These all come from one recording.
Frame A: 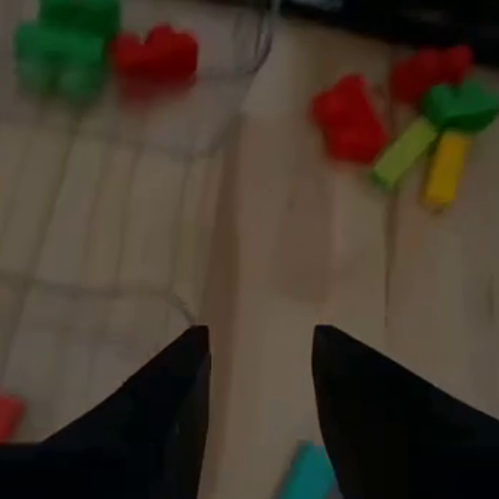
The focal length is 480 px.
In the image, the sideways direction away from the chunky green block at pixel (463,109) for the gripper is left.
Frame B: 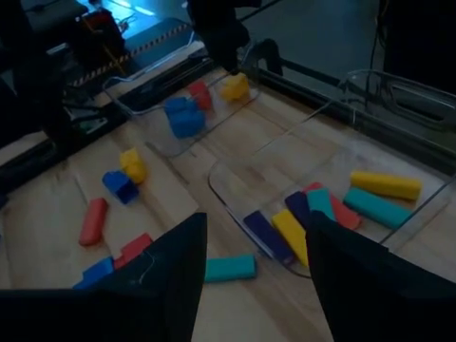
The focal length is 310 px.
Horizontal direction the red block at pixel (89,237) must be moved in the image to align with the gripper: right.
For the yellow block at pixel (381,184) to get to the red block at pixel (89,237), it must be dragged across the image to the left.
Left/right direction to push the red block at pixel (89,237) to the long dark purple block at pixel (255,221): right.
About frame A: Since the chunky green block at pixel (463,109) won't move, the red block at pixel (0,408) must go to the right in the image to meet it.
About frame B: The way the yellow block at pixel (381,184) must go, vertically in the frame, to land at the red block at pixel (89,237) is down.
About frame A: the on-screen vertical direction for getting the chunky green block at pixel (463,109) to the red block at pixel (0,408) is down
